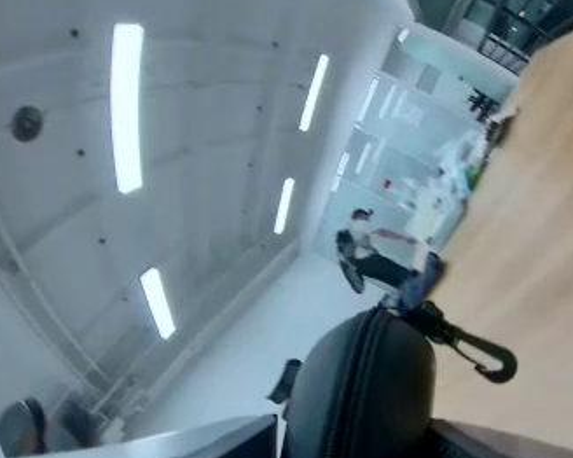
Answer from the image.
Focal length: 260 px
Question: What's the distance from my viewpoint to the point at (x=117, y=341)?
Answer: Its depth is about 353.4 centimetres.

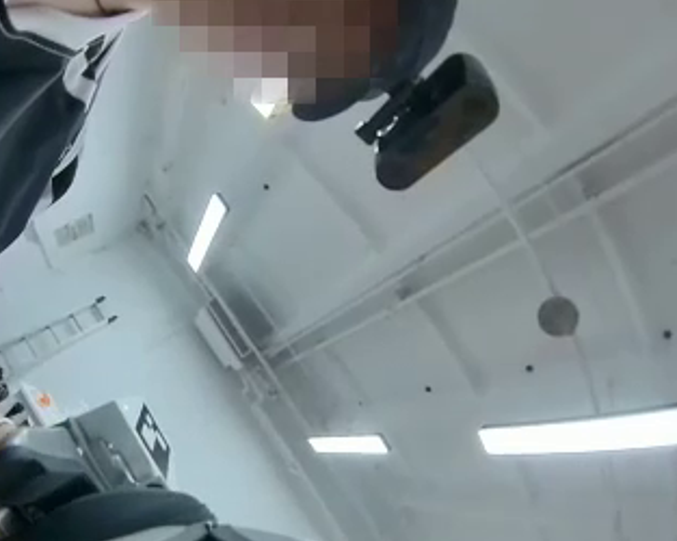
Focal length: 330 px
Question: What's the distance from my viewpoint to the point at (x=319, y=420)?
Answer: Its depth is about 442.0 centimetres.

